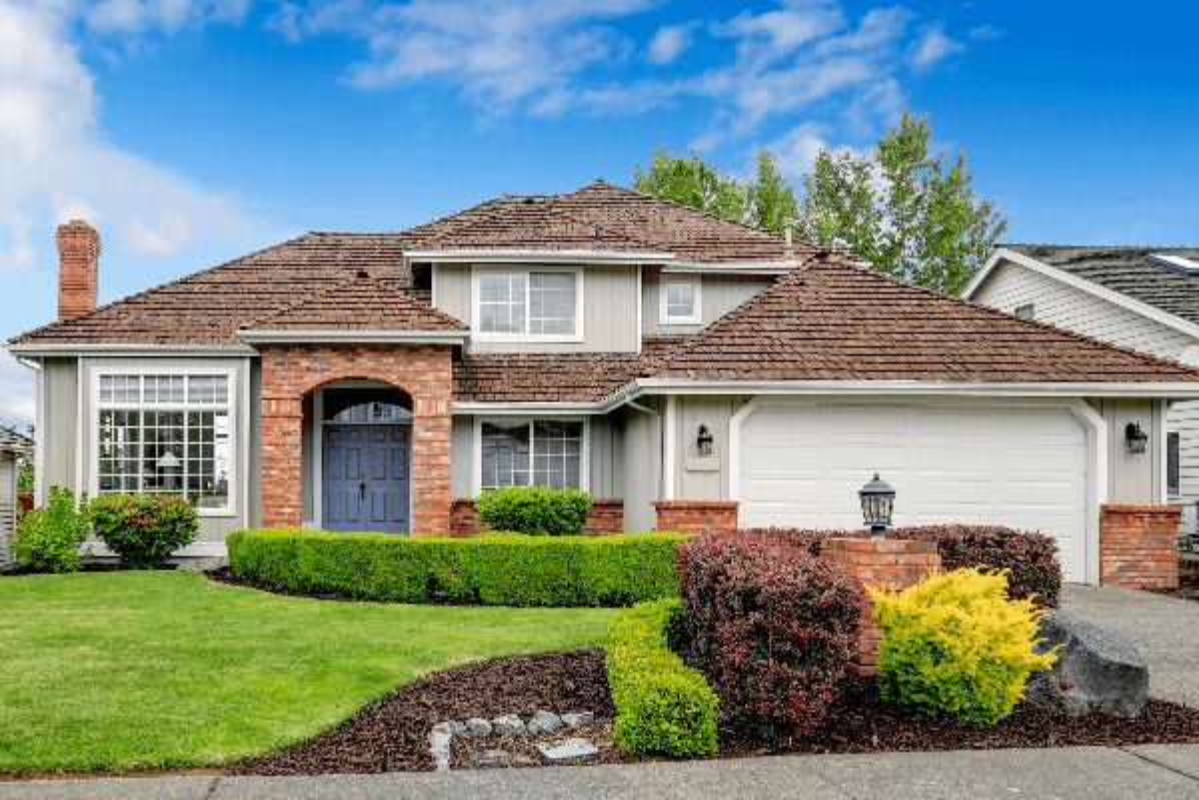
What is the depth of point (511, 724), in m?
5.449
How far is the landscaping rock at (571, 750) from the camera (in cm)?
504.7
